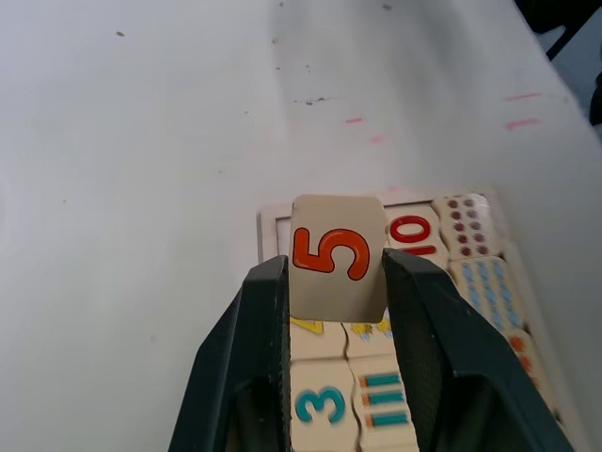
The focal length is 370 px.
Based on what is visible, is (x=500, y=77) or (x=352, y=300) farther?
(x=500, y=77)

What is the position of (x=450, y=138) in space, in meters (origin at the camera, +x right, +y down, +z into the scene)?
(0.085, -0.050, 0.211)

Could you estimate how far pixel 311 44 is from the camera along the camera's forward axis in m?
0.249

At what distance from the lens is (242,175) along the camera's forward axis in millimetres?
213

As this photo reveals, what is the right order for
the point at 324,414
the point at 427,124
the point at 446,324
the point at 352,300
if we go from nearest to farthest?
1. the point at 446,324
2. the point at 352,300
3. the point at 324,414
4. the point at 427,124

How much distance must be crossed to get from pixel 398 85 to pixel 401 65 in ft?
0.056

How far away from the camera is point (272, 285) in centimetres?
7.9

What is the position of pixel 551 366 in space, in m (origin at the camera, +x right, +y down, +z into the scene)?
(0.108, 0.060, 0.158)

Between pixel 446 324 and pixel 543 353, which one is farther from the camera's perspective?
pixel 543 353

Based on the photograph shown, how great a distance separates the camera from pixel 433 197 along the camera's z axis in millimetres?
197

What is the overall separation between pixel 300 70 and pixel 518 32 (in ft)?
0.472

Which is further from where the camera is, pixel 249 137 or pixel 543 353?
pixel 249 137

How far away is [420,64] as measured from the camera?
0.235 m

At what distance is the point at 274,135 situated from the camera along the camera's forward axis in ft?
0.729

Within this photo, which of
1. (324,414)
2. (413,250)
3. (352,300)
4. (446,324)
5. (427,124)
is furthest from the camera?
(427,124)

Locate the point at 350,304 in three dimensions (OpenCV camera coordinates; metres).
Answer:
(0.013, 0.020, 0.096)

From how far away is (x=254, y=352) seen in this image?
64mm

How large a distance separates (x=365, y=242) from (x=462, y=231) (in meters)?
0.105

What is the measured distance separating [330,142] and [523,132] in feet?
0.359

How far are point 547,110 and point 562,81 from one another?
0.082ft

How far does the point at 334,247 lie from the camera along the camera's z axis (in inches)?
3.92

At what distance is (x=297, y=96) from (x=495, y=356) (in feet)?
0.666

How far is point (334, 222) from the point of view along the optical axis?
0.101 metres
